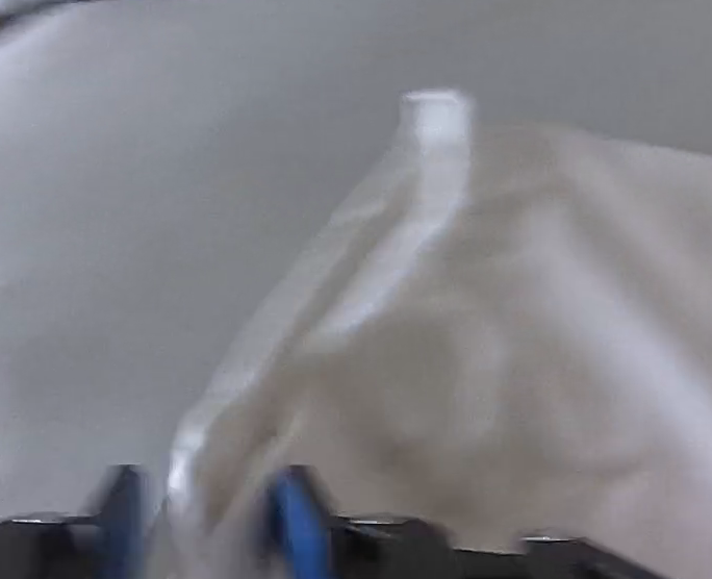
What distance separates the spot at [629, 489] from the camera? I need it in mm.
Answer: 197 millimeters.
what is distance of the spot at [203, 364] to the camera
I need it in mm.
Answer: 246 millimeters.
How far would I have to move to get from the spot at [166, 398] to the spot at [203, 364] in a straight line? I need it in mm.
Answer: 17 millimeters.
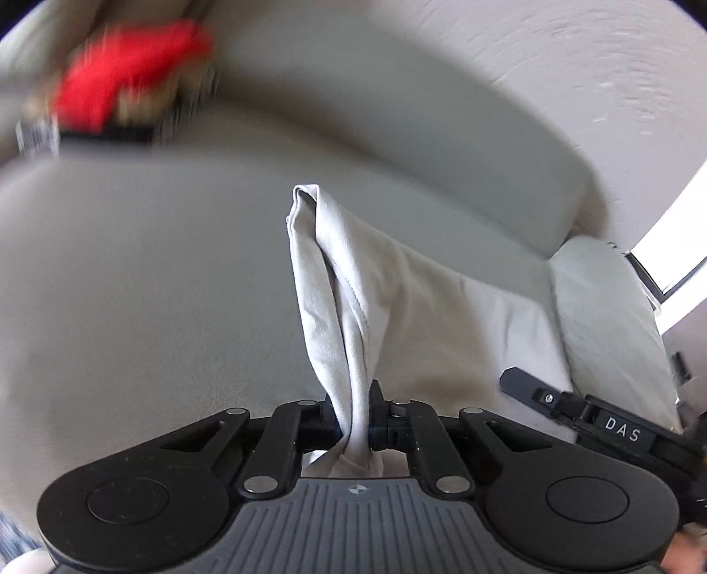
What distance separates the spot at [420, 59] from the camera? I need it in mm.
Answer: 466 millimeters.
what is distance of the spot at [553, 493] to the camera
I need it in mm.
Answer: 51 millimeters.
How far would I have to move to get from the spot at [302, 162] to the spot at [420, 59] in a straight line? I need it in mm.
Answer: 311 millimeters.
